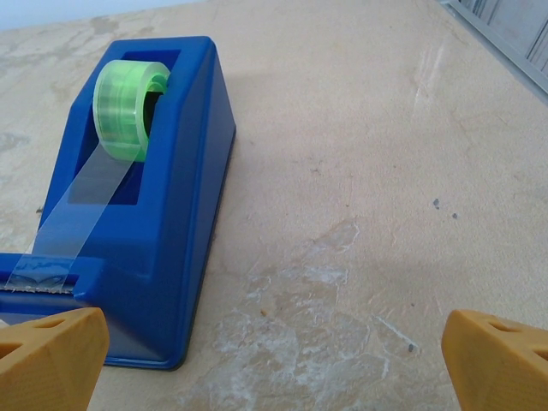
(1) Report the depth value at the blue tape dispenser located at column 163, row 214.
(1) 5 cm
(2) 13 cm
(3) 8 cm
Solution: (2)
(2) Straight-line distance, the spot at column 502, row 292 to the blue tape dispenser located at column 163, row 214?
(1) 24 cm
(2) 15 cm
(3) 62 cm
(4) 39 cm
Solution: (2)
(3) How far away from the viewer does the spot at column 444, row 376 sit?
(1) 7 cm
(2) 13 cm
Solution: (2)
(4) If I'm looking through this camera, how far away is the spot at column 295, row 251?
(1) 36 cm
(2) 17 cm
Solution: (2)
(5) Could you figure out which of the spot at column 202, row 20 and the spot at column 528, row 227 is farther away?
(1) the spot at column 202, row 20
(2) the spot at column 528, row 227
Solution: (1)
(6) The spot at column 356, row 245 — depth?
(1) 5 cm
(2) 17 cm
(3) 9 cm
Solution: (2)
